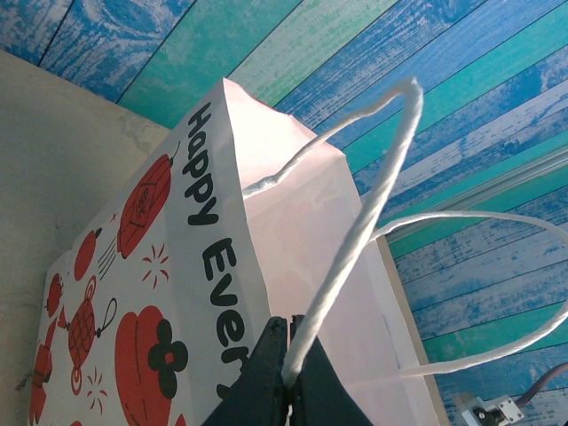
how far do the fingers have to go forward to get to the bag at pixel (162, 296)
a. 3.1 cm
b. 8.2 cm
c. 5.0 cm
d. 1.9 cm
c.
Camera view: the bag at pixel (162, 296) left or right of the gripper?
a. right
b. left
b.
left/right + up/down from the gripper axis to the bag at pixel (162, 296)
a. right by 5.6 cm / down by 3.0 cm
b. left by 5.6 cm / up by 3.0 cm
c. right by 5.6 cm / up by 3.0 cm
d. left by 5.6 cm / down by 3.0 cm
d.
